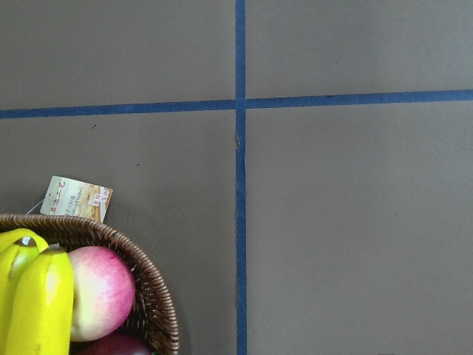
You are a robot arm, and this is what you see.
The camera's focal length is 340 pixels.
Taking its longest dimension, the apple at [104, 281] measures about 3 inches.
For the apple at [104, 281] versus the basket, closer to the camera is the apple.
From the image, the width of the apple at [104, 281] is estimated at 2 inches.
